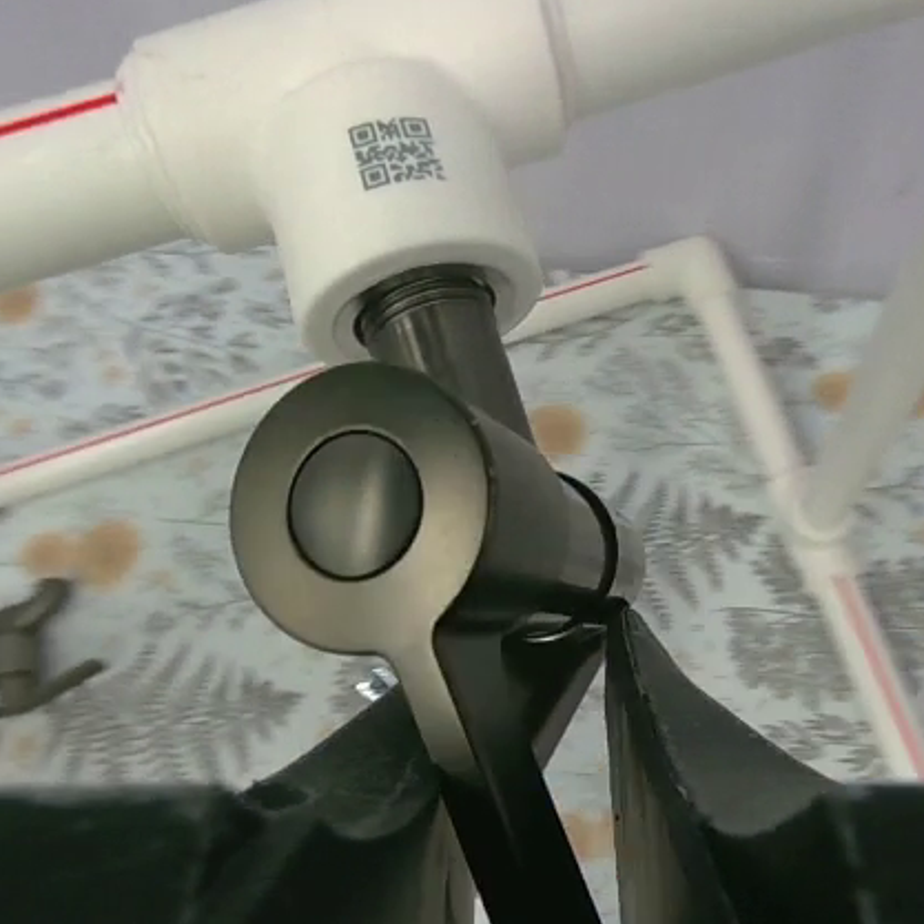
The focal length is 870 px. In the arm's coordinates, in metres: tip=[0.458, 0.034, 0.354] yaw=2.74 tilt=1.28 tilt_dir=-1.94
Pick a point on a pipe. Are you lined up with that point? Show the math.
Pipe: pixel (34, 191)
Going straight down, the gripper lands at: (546, 630)
Offset right in the image ≈ -0.071 m
Offset up in the image ≈ 0.054 m
Image right, in the arm's axes = (cos(yaw), sin(yaw)) = (cos(2.74), sin(2.74)) = (-0.920, 0.391)
Image up, in the arm's axes = (-sin(yaw), cos(yaw)) = (-0.391, -0.920)
Move = offset right * image right + offset up * image up = -0.071 * (-0.920, 0.391) + 0.054 * (-0.391, -0.920) = (0.044, -0.077) m
Target = tip + move = (0.458, 0.034) + (0.044, -0.077) = (0.502, -0.043) m
Distance to move = sqrt(0.044^2 + (-0.077)^2) = 0.089 m
Lined up (within 0.02 m)? 0.089 >= 0.02, so no
